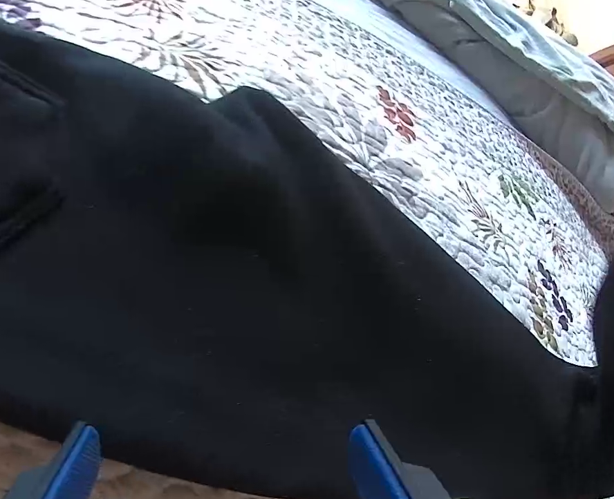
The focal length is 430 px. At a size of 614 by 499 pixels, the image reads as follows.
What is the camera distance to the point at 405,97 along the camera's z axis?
51.8cm

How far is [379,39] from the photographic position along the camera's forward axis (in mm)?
613

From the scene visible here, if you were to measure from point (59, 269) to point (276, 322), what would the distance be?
10.2 centimetres

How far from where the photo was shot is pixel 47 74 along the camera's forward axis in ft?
0.537

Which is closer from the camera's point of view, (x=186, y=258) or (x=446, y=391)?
(x=186, y=258)

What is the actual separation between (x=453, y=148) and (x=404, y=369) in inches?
14.06

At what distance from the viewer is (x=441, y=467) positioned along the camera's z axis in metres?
0.220

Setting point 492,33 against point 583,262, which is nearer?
point 583,262

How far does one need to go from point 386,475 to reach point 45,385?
0.374 ft

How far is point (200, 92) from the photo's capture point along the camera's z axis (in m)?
0.275

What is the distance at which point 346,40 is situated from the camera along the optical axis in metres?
0.531

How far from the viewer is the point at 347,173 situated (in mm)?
265

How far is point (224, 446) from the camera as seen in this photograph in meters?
0.153

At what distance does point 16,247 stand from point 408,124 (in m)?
0.423

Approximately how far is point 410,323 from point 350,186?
0.089 m

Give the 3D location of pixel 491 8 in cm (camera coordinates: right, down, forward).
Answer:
(46.0, -57.6, 82.0)

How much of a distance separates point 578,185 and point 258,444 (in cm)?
86.6

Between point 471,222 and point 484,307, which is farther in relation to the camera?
point 471,222

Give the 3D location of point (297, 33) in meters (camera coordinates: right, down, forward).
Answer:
(0.000, -0.257, 0.459)

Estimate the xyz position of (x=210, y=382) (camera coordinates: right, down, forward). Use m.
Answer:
(-0.039, 0.055, 0.165)

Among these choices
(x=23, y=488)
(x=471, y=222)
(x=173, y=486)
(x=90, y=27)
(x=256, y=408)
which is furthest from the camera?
(x=471, y=222)

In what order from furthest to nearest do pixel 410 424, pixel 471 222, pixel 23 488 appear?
pixel 471 222 → pixel 410 424 → pixel 23 488

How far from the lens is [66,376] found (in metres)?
0.127
